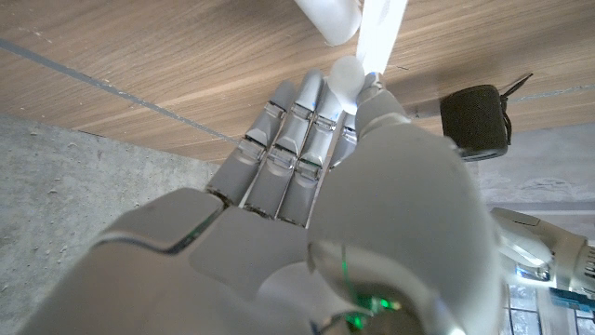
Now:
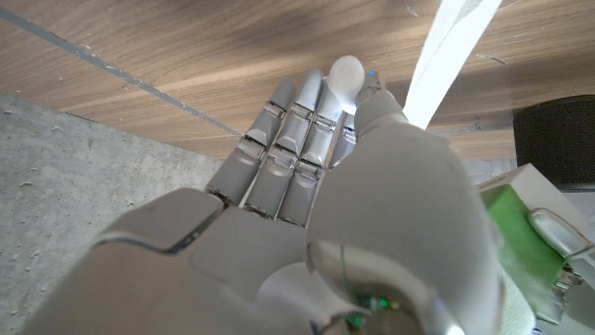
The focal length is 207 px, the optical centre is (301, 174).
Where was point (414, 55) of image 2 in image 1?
hidden
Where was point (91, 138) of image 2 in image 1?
[100, 150]
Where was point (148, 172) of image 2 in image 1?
[149, 177]
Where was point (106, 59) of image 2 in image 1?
[119, 87]
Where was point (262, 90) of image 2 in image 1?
[239, 101]
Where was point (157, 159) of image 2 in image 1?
[156, 165]
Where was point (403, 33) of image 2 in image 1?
[329, 56]
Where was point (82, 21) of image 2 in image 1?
[106, 65]
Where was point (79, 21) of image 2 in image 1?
[104, 65]
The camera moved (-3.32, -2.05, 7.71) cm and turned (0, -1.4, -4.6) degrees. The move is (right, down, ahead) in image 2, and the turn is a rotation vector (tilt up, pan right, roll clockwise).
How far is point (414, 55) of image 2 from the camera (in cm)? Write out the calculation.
Match in image 1: hidden, so can't triangulate
Depth ≈ 18.9 cm
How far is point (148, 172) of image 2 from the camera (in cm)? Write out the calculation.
Match in image 1: (149, 177)
Lens distortion: small
Without the rotation = (149, 177) rotated by (0, 1.4, 4.6) degrees = (157, 165)
Shift in x = 157 − 148 = 9 px, too small to triangulate
Depth ≈ 47.5 cm
